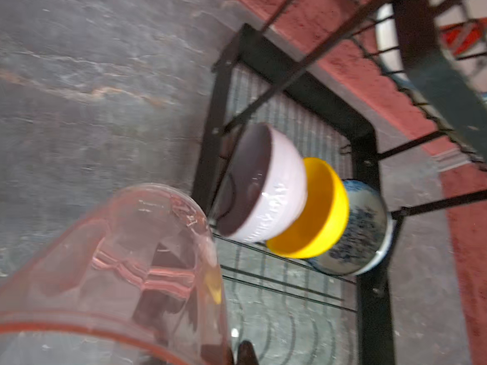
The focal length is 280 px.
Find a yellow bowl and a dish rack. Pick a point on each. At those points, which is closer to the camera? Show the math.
Yellow bowl: pixel (314, 232), depth: about 27.6 cm
Dish rack: pixel (314, 321), depth: about 37.4 cm
Comparison: 27.6 < 37.4
Answer: yellow bowl
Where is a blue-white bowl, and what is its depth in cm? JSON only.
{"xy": [359, 249], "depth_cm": 35.5}
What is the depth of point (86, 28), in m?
0.306
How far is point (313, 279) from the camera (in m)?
0.393
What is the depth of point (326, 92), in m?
0.422
